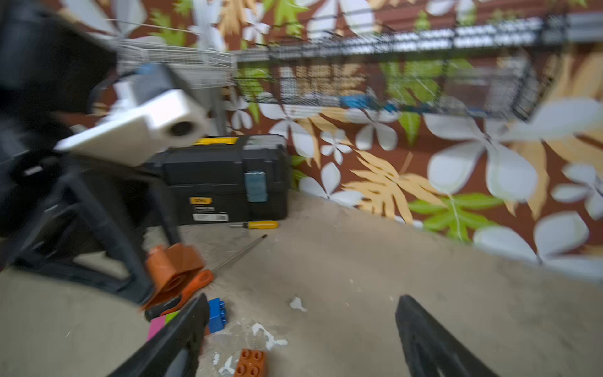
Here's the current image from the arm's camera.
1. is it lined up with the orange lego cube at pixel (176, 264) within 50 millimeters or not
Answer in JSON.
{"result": false}
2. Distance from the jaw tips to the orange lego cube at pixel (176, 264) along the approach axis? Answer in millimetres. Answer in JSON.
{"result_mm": 38}
